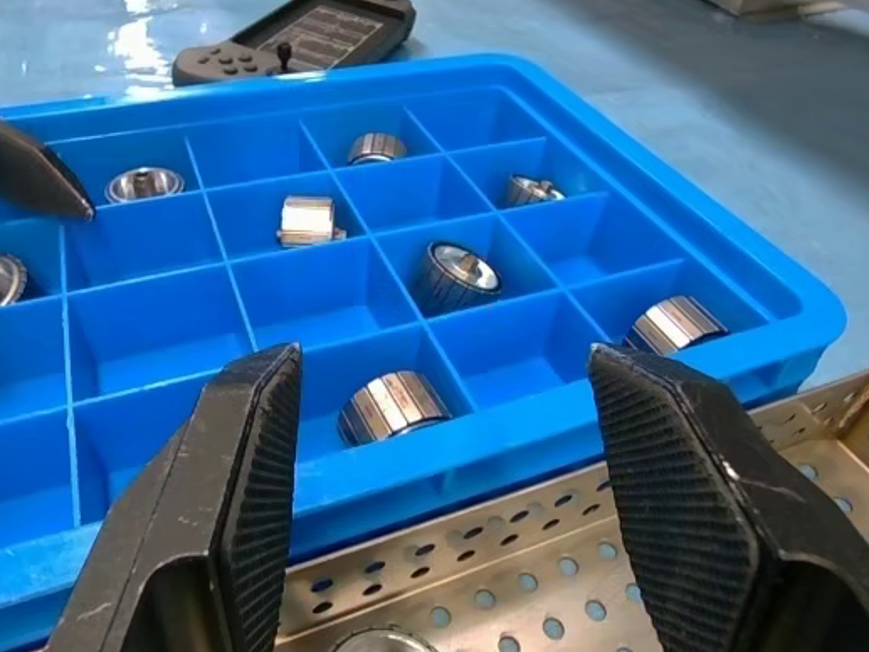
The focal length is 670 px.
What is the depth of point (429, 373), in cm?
21.9
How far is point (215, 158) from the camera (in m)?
0.32
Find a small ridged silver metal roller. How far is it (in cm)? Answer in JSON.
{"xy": [400, 402], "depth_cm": 19.6}
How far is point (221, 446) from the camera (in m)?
0.07
